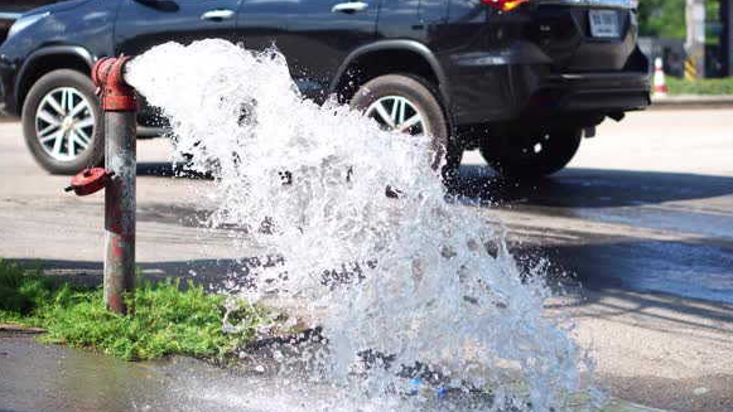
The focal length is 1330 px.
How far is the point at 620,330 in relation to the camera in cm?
525

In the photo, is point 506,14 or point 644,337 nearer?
point 644,337

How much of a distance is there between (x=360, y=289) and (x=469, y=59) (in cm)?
477

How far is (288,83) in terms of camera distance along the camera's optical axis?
4.85 m

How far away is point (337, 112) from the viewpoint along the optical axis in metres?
4.82

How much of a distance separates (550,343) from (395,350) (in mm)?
505

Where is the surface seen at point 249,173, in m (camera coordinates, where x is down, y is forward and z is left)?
(-0.12, 4.78, 0.42)

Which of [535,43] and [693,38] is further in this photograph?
[693,38]

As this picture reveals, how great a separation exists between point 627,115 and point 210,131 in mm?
17572

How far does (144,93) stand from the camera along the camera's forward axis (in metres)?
4.91

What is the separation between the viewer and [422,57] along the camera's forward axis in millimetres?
8994

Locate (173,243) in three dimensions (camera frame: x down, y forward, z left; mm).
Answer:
(201, 7080, 1023)

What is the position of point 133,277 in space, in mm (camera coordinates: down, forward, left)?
(269, 5005, 874)

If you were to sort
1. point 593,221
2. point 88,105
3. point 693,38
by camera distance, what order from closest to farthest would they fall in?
point 593,221, point 88,105, point 693,38

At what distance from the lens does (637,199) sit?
942cm

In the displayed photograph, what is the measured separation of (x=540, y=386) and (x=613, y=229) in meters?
4.05

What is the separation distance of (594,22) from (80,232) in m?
3.88

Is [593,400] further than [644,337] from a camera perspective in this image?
No

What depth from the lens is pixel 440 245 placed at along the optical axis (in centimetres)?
420

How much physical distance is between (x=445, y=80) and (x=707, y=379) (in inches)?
181

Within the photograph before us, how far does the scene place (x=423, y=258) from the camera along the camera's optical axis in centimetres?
417

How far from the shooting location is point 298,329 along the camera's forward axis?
16.5 feet

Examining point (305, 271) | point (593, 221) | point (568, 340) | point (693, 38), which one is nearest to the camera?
point (568, 340)
